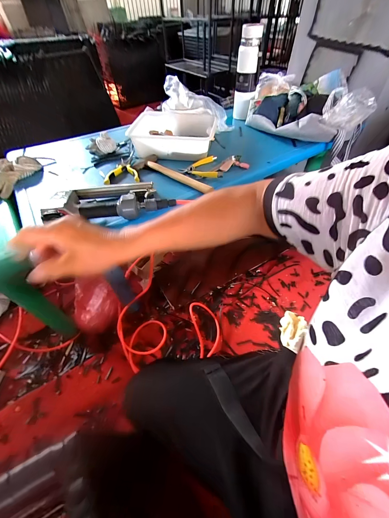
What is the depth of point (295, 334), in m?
0.365
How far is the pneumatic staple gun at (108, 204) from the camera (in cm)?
52.0
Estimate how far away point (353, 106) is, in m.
0.654
